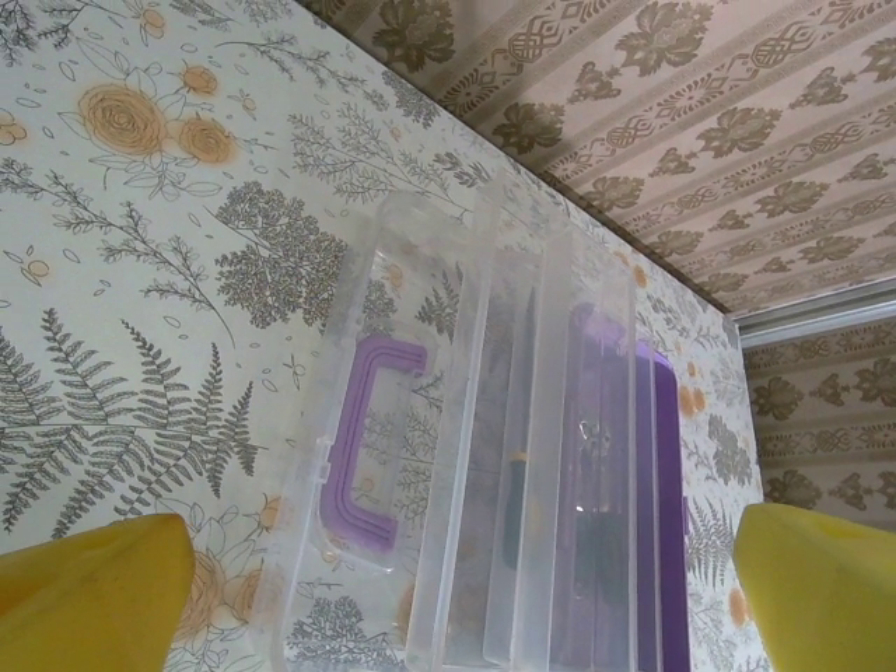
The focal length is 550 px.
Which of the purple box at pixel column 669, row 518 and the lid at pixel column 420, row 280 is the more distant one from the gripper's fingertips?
purple box
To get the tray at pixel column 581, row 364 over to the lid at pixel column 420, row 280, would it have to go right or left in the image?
left
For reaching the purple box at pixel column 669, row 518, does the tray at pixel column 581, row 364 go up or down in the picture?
down
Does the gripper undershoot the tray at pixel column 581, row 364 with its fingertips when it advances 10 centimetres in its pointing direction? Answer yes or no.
yes
